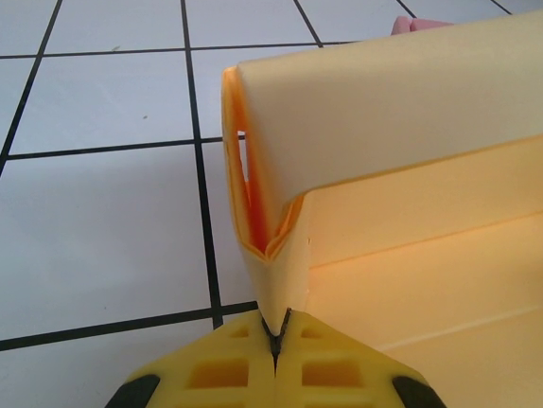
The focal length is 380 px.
Q1. What is the range offset of the spot at pixel 156,43 behind the spot at pixel 29,291 in inches? Answer in JSON.
A1. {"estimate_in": 5}

Q2. please estimate depth for the spot at pixel 495,354
Give it in inches. Answer in JSON.
A2. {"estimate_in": 6}

Q3. How far from the camera would you say the spot at pixel 201,218 is in inches? Answer in JSON.
A3. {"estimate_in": 7}

Q4. Work out how far the spot at pixel 66,392 is from the camera's viewpoint. Give it in inches. Answer in JSON.
A4. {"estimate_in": 5}

Q5. depth of the spot at pixel 527,395
Give it in inches. Answer in JSON.
A5. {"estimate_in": 5}

Q6. Taking 3 inches as the threshold, is the spot at pixel 233,232 beyond it from the camera? Answer in JSON.
A6. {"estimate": true}

